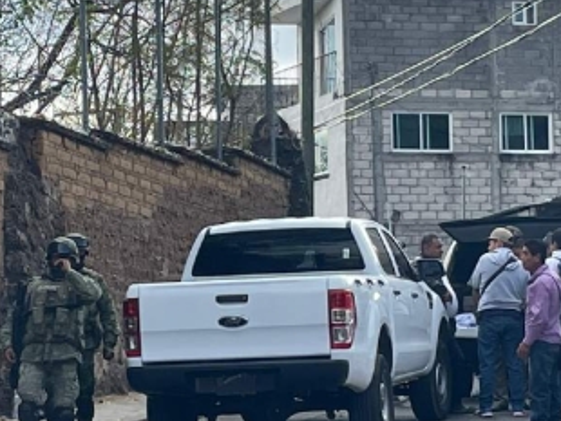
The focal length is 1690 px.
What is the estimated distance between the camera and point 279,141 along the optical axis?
2929 cm

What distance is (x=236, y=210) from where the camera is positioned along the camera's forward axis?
83.5 feet

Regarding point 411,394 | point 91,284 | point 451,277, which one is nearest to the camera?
point 91,284

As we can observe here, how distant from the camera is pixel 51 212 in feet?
58.8

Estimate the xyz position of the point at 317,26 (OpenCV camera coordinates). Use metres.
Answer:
(0.96, -4.80, 43.99)

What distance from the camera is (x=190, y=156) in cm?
2328

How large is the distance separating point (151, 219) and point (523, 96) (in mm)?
22066

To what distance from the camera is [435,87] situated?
136ft

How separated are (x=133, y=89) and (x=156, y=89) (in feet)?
1.15

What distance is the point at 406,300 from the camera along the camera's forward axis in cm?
1447

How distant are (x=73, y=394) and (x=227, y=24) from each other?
14.5m

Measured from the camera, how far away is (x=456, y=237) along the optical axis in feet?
60.1

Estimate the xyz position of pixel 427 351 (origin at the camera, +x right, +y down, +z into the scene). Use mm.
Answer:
(1343, 1285, 15338)

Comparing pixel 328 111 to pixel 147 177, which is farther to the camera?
pixel 328 111

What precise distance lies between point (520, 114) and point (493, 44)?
1.86 metres

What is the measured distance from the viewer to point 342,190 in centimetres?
4148

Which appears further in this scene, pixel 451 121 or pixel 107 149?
pixel 451 121

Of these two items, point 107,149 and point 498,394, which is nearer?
point 498,394

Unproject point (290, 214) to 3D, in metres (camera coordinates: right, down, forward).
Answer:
(0.17, 0.06, 29.20)

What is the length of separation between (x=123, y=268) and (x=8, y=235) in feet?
11.6

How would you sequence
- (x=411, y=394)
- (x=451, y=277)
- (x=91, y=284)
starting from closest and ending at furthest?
(x=91, y=284)
(x=411, y=394)
(x=451, y=277)

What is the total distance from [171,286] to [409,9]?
1173 inches

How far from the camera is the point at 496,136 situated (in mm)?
41613
